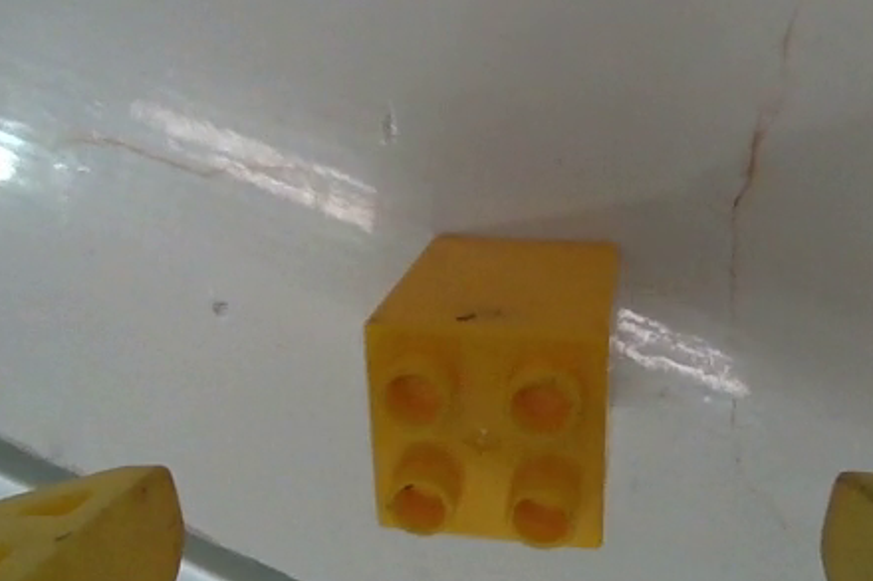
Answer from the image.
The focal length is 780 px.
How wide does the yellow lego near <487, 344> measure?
That'd be about 3.0 cm.
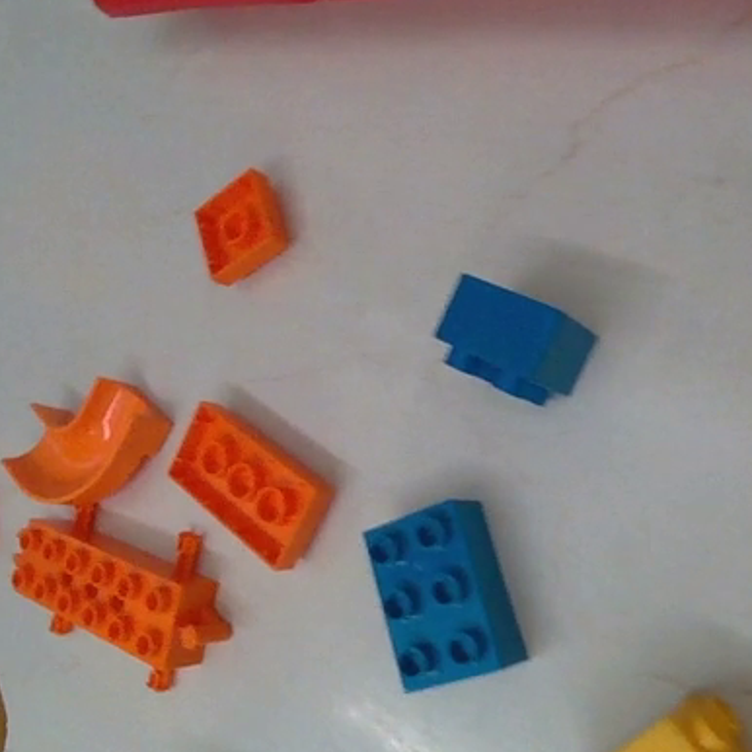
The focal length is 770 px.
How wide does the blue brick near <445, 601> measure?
That'd be about 3.5 cm.
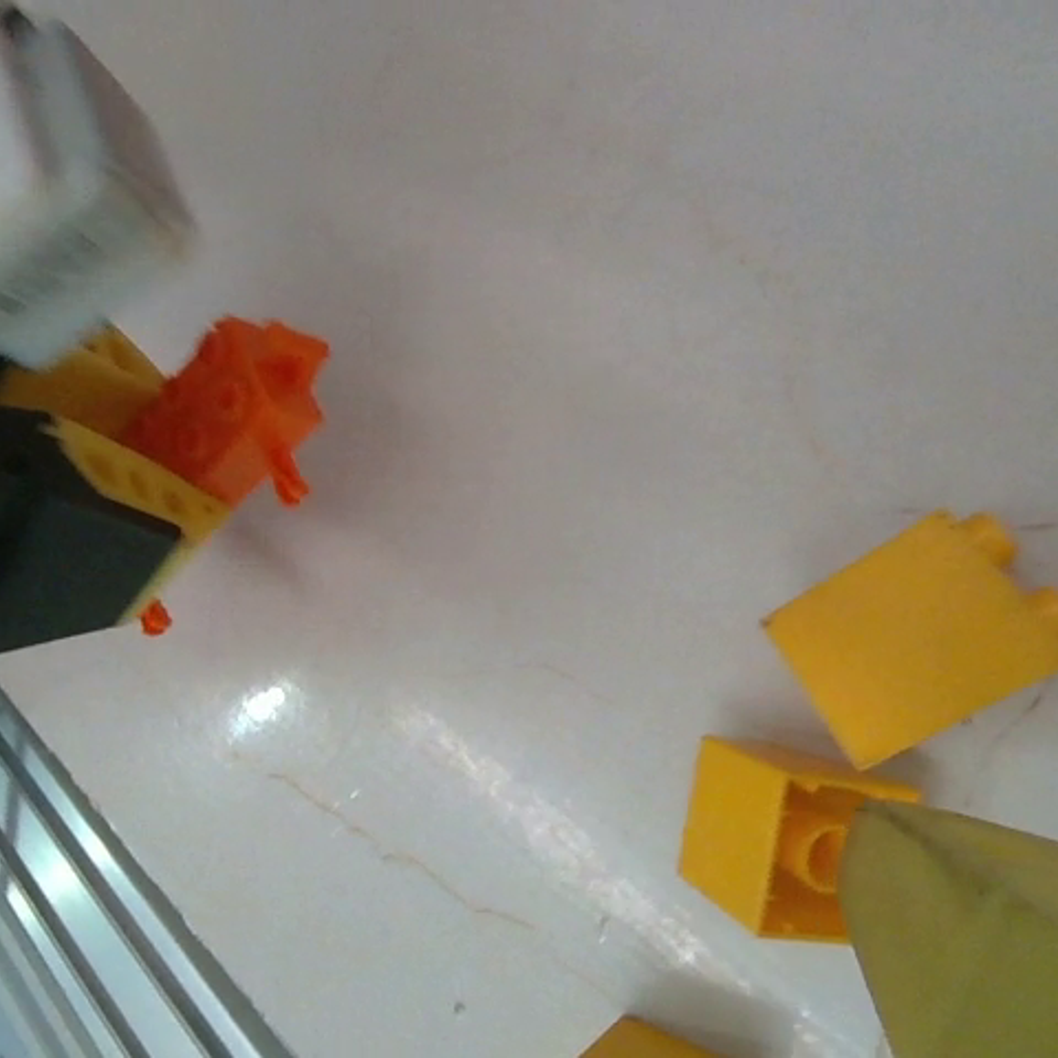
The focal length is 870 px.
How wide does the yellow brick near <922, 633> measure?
That'd be about 3.8 cm.
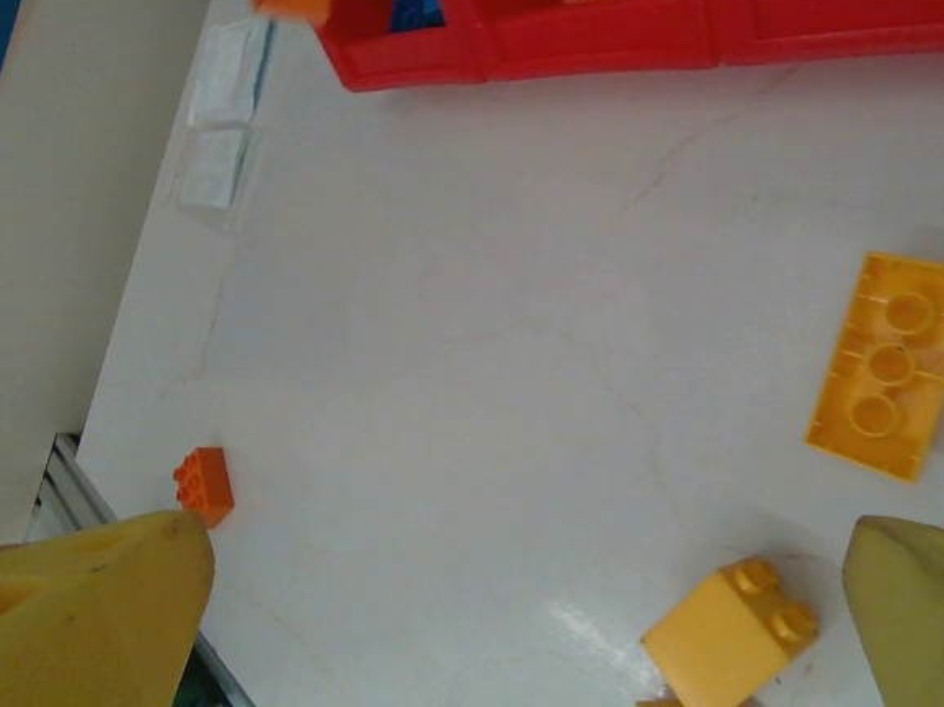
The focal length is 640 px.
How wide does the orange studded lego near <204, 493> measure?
That'd be about 3.6 cm.
